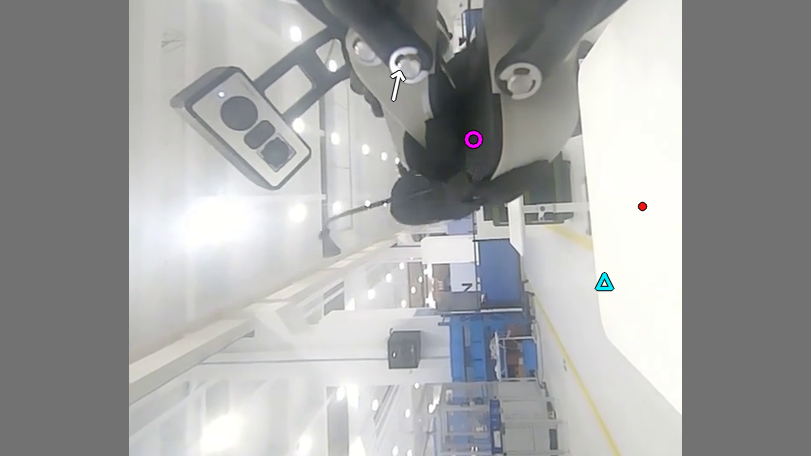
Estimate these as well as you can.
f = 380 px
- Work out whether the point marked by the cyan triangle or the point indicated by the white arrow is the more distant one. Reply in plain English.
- Between the point marked by the cyan triangle and the point indicated by the white arrow, the greater distance from the camera belongs to the point marked by the cyan triangle.
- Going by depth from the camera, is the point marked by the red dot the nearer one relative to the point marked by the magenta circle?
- no
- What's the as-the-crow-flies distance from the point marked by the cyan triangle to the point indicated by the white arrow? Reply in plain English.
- The point marked by the cyan triangle and the point indicated by the white arrow sit about 0.810 metres from each other.
